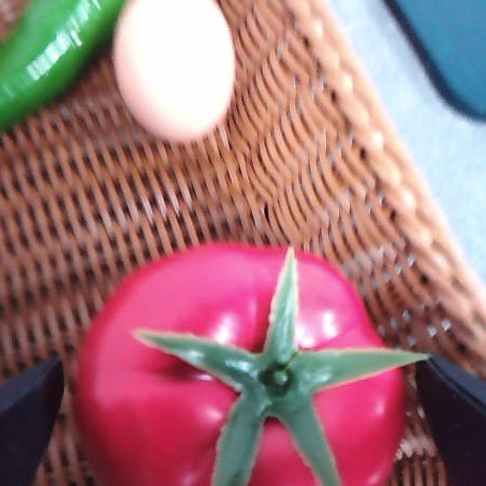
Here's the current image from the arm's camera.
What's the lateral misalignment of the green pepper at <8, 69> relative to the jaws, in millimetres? Probably 85 millimetres left.
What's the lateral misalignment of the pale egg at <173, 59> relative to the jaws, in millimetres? Probably 24 millimetres left.
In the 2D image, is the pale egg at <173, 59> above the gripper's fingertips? Yes.
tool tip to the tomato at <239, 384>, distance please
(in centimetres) About 1.9 centimetres from the tomato at <239, 384>.
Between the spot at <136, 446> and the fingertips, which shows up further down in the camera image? The spot at <136, 446> is further down in the camera image.
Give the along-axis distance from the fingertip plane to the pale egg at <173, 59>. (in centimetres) Around 7.2 centimetres to go.
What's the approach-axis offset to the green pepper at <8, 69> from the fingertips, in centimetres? 8.2 centimetres ahead.
